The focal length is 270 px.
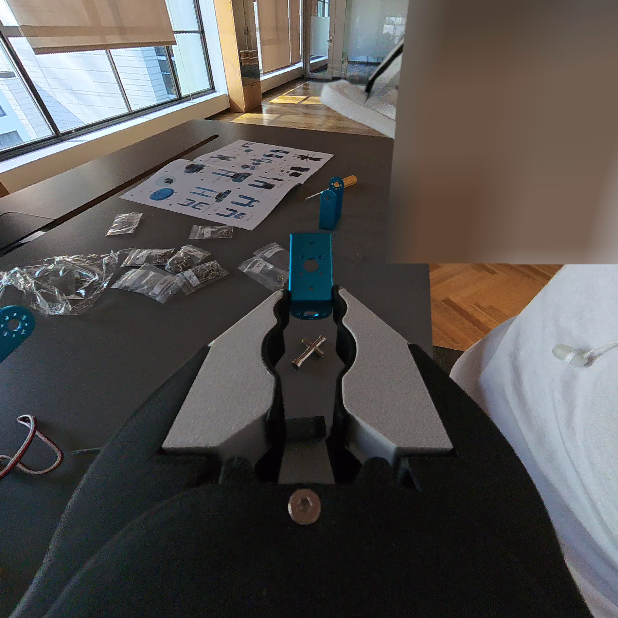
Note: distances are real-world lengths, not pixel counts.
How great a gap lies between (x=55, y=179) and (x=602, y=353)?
870mm

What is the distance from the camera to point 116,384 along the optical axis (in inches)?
9.99

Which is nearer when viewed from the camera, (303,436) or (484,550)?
(484,550)

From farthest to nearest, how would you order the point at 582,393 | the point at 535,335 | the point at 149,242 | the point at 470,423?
the point at 149,242, the point at 535,335, the point at 582,393, the point at 470,423

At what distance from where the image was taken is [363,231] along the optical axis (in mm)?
454

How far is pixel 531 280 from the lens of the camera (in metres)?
2.108

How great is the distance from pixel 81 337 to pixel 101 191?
39.6cm

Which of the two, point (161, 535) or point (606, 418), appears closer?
point (161, 535)

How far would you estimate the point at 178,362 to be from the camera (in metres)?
0.272

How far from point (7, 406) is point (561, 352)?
1.505 ft

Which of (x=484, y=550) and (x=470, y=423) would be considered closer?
(x=484, y=550)

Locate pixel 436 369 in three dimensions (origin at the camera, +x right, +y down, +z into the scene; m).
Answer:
(0.040, 0.019, 0.084)

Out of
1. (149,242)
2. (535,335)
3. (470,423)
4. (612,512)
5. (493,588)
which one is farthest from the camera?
(149,242)

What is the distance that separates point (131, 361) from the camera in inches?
10.66

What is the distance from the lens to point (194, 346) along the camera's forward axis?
285mm

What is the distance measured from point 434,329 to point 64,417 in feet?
5.925

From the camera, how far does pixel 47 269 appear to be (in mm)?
358

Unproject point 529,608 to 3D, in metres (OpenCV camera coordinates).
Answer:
(0.032, 0.043, 0.037)

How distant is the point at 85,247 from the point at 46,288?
0.104m

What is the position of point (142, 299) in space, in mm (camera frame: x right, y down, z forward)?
(-199, -11, 332)

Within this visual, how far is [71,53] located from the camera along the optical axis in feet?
10.478

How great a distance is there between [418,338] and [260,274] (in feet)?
0.673

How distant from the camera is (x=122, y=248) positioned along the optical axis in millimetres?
408
